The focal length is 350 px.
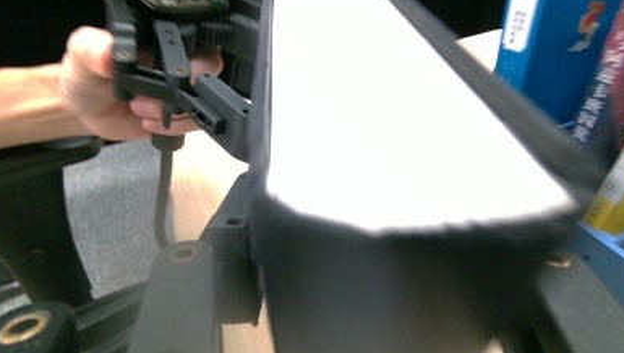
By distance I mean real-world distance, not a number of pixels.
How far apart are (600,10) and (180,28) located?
27.7 centimetres

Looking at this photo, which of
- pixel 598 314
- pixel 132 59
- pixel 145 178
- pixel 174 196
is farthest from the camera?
pixel 145 178

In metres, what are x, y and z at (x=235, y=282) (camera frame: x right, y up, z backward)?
(-0.016, -0.023, -0.075)

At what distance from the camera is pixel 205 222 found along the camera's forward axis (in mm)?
326

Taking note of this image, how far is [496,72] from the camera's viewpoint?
27.1 cm

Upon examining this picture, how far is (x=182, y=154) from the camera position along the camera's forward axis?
1.354ft

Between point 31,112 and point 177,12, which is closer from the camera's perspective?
point 177,12

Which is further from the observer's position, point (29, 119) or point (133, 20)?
point (29, 119)

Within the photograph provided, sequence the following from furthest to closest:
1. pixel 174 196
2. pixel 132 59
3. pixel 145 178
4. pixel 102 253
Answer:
pixel 145 178, pixel 102 253, pixel 174 196, pixel 132 59

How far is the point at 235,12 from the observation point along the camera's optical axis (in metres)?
0.218

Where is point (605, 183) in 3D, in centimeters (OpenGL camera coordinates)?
(20.5, -0.5, -24.3)

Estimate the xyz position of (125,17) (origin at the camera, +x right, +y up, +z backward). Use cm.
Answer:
(-8.9, 7.7, -16.8)

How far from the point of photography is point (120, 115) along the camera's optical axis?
0.255m

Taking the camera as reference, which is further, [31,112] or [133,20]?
[31,112]

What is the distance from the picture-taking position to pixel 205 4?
0.194m

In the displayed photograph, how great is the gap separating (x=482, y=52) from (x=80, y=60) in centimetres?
58.2

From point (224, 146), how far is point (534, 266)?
0.121 metres

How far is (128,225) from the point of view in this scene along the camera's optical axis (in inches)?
51.77

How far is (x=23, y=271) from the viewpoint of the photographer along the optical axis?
0.410m

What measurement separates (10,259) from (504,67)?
0.534 m

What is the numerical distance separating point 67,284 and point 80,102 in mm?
326

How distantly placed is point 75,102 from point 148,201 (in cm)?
128.2

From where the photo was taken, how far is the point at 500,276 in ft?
0.218
